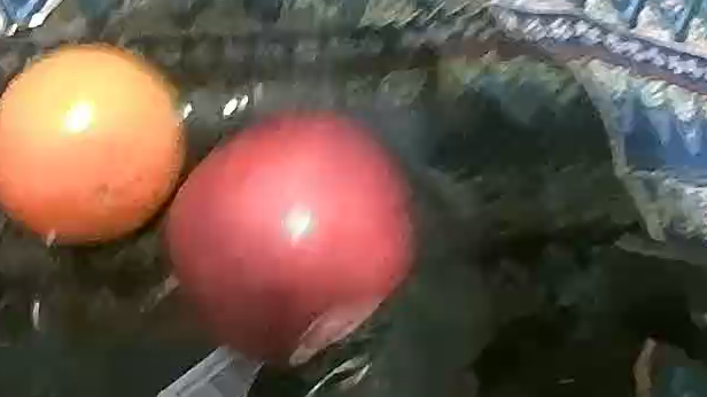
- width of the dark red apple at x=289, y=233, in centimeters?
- A gripper closing on the dark red apple at x=289, y=233 needs an opening of about 6.9 cm.
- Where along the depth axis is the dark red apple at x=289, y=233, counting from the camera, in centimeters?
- From where the picture was taken, the dark red apple at x=289, y=233 is about 17.9 cm away.
